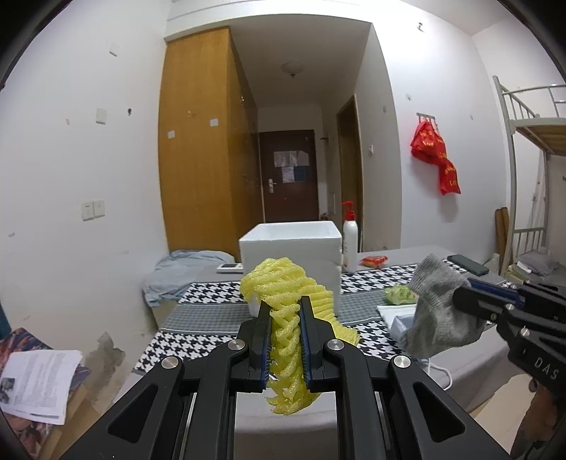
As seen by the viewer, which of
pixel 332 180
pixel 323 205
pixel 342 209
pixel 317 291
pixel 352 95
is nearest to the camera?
pixel 317 291

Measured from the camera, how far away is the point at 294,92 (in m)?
2.920

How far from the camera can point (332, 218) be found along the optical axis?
147.85 inches

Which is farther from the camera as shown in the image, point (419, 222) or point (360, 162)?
point (360, 162)

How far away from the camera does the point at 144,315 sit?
46.49 inches

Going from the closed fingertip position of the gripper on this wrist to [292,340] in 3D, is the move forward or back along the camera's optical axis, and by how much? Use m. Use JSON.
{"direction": "back", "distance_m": 0.033}

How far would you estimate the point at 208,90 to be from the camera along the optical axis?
4.258 feet

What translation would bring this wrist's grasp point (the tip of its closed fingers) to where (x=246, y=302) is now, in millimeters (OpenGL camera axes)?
(-90, -96, -361)

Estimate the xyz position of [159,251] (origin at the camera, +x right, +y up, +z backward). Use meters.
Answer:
(-0.958, -0.038, -1.470)

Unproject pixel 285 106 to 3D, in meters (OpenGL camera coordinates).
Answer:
(0.011, 2.692, -3.582)

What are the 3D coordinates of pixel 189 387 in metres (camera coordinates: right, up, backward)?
(-0.036, -0.053, -0.064)

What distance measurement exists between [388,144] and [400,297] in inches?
62.36

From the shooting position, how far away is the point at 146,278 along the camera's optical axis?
124.7 cm

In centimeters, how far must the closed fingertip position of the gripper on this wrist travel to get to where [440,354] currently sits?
31.0

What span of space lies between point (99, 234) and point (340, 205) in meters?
3.004

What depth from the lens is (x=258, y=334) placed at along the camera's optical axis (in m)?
0.083

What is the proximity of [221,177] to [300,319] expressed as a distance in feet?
5.158

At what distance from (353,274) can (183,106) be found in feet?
5.593

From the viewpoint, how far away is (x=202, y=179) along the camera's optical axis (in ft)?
4.912

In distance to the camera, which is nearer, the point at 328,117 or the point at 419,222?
the point at 419,222

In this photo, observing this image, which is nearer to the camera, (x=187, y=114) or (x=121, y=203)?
(x=121, y=203)

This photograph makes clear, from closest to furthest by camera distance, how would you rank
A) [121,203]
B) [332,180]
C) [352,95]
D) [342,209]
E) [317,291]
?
[317,291], [121,203], [352,95], [342,209], [332,180]

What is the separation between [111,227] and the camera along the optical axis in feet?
3.075

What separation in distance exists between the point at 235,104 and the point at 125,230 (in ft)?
4.689

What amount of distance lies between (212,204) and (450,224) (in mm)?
2005

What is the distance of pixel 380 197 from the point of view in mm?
1838

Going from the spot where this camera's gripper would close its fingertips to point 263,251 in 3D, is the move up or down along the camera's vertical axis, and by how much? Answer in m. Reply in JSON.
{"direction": "up", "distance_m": 0.026}
